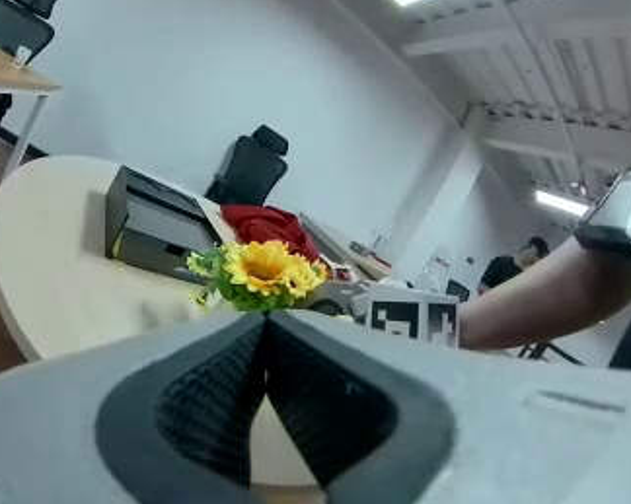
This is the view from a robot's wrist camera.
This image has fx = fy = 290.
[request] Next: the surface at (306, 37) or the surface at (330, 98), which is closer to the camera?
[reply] The surface at (306, 37).
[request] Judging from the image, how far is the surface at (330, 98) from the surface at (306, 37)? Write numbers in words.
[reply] Two feet.
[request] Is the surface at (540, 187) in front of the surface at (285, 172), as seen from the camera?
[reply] No.
